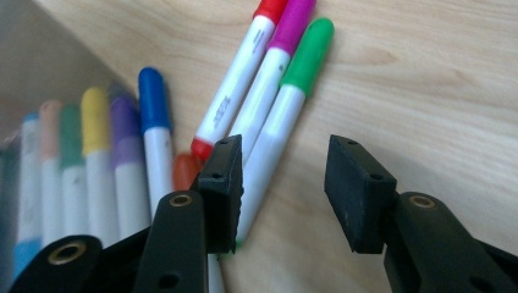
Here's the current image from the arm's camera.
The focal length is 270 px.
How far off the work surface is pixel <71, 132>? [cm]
2.0 centimetres
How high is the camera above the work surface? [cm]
13.9 centimetres
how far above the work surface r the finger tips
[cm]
3.1 centimetres
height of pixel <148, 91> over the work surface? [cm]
1.5 centimetres
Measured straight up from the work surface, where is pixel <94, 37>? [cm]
0.0 centimetres
